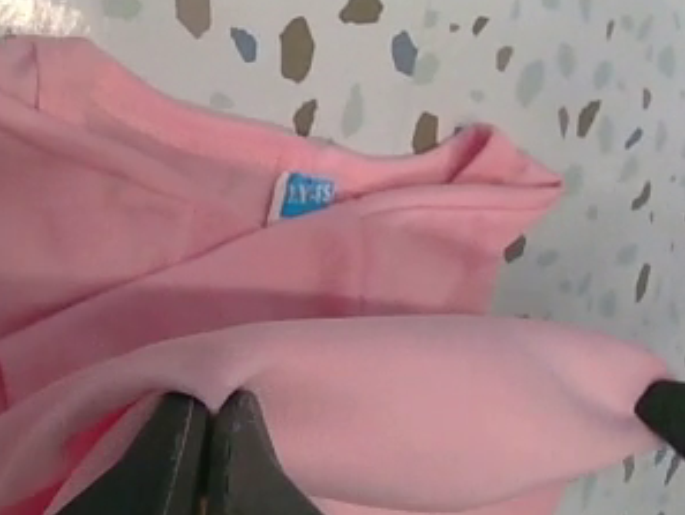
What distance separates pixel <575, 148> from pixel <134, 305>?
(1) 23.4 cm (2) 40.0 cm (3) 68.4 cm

(1)

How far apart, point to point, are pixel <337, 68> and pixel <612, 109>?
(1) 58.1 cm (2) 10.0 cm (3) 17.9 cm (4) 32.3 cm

(3)

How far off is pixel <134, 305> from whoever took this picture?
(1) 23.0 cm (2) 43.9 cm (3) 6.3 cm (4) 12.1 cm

(1)

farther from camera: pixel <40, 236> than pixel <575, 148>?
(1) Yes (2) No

(2)

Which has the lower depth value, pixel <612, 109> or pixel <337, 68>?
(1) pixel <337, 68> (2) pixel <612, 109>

(1)

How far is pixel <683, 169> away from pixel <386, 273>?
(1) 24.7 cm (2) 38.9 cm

(1)

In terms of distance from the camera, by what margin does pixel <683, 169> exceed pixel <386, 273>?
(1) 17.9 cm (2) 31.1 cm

(1)

